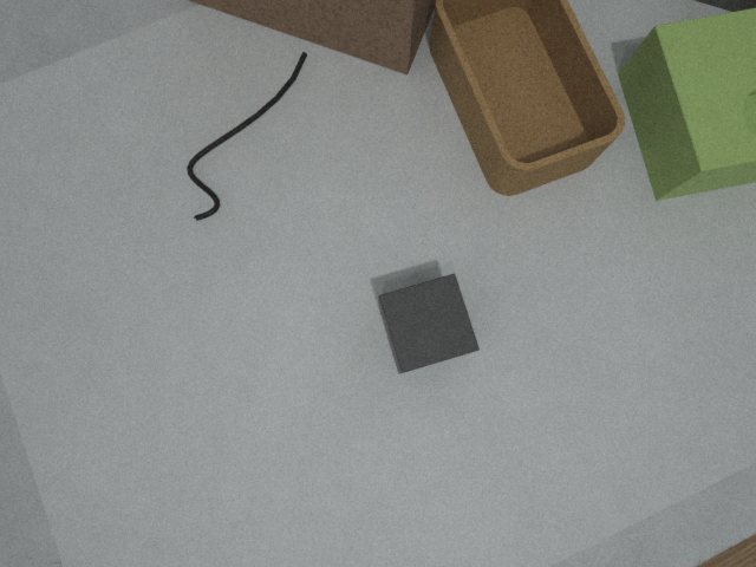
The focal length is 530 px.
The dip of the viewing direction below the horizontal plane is 80 deg.
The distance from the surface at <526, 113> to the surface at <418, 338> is 0.149 m.
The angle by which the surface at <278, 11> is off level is 90 deg.
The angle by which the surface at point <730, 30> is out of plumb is 90 deg.
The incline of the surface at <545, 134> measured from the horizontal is 0 deg.
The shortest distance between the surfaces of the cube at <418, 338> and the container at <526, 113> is 0.061 m.
